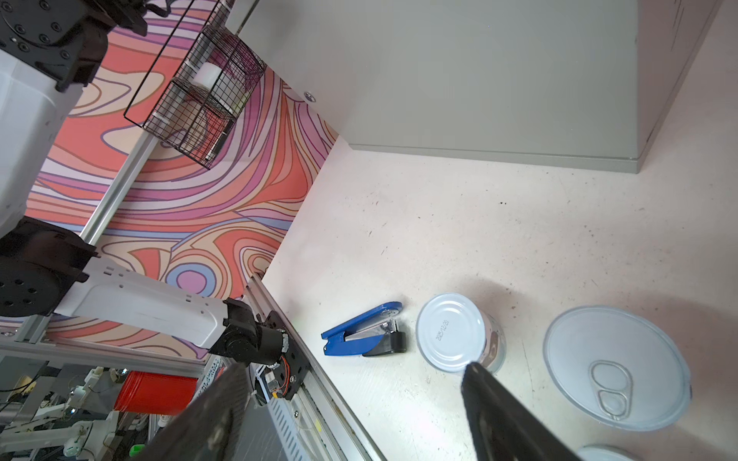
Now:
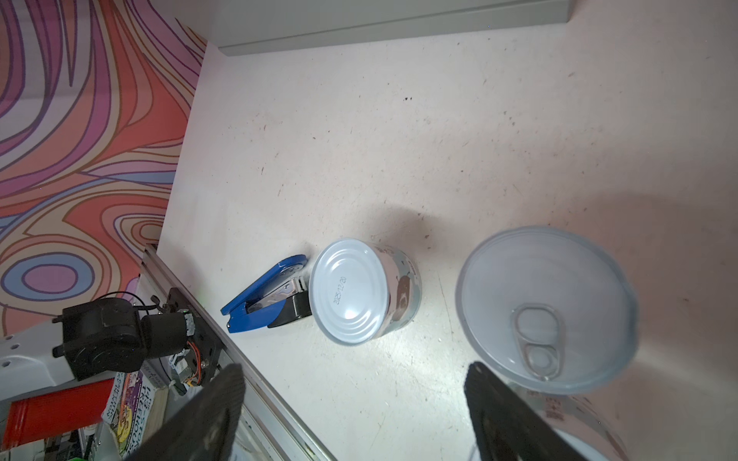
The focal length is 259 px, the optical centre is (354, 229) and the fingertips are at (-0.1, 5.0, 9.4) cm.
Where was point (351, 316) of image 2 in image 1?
[450, 351]
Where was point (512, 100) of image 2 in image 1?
[591, 218]
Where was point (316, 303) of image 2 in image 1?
[419, 336]
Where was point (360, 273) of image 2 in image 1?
[462, 320]
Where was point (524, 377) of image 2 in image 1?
[597, 414]
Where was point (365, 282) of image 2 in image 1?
[465, 327]
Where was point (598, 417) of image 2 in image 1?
out of view
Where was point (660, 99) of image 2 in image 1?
[716, 238]
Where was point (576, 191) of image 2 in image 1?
[648, 294]
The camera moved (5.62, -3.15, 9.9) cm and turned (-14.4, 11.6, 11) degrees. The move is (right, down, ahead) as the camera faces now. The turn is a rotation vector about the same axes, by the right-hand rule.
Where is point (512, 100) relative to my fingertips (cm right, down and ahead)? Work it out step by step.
In image 1: (591, 218)
Lens distortion: small, but non-square pixels can throw off triangulation
Depth by eye ≈ 20.0 cm
Right of the camera ≈ 12.3 cm
Down from the camera ≈ -9.4 cm
From the fingertips = (right, down, depth) - fingertips = (12.3, -9.4, 20.0) - (-0.1, 5.0, 9.4) = (12.4, -14.4, 10.6) cm
Between the fingers? no
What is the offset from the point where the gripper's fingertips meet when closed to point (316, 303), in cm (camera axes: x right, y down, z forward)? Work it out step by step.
In image 1: (419, 336)
Lens distortion: small
Corrected for the turn = (419, 336) rotated by (14.4, -11.6, -11) degrees = (374, 256)
Parallax in x = 374 - 316 = 58 px
Pixels from centre = 374 - 354 = 20 px
Depth = (focal length * move right - pixels from centre * move ahead) / parallax = (259 * 5.62 - 20 * 9.9) / 58 = (1455.58 - 198) / 58 = 1257.58 / 58 = 21.7 cm
Right of the camera ≈ -3.2 cm
Down from the camera ≈ 5.8 cm
From the fingertips = (right, down, depth) - fingertips = (-3.2, 5.8, 21.7) - (-0.1, 5.0, 9.4) = (-3.1, 0.8, 12.3) cm
Between the fingers? no
